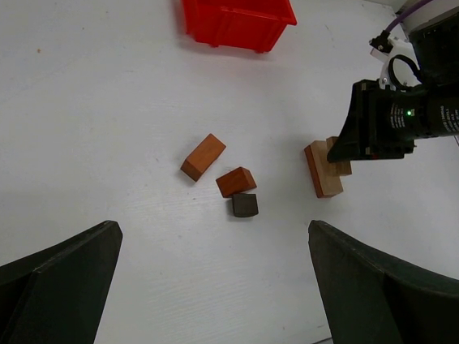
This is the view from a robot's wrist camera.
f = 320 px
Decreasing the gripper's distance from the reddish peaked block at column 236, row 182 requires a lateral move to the right.
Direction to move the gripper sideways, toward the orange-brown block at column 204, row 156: left.
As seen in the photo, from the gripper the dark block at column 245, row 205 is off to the right.
